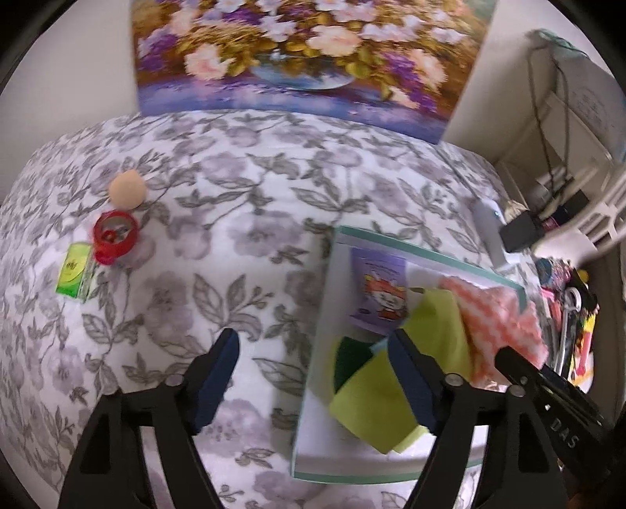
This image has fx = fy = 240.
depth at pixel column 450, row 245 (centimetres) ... 29
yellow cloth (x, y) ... column 376, row 392
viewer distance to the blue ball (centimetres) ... blue ball not visible
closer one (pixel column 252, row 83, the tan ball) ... tan ball
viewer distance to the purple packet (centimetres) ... 20
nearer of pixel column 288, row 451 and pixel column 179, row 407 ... pixel column 179, row 407
